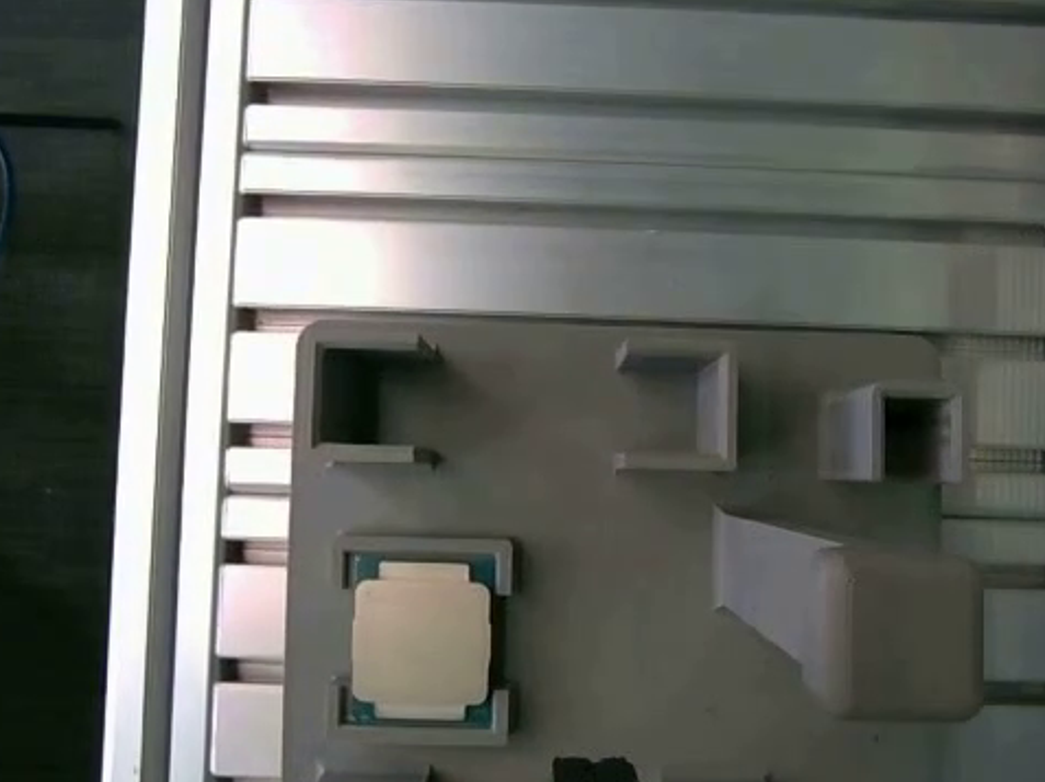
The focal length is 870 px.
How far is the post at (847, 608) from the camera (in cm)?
15.1
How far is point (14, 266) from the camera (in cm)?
116.0
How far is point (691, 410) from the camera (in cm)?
29.1
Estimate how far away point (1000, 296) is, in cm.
30.0
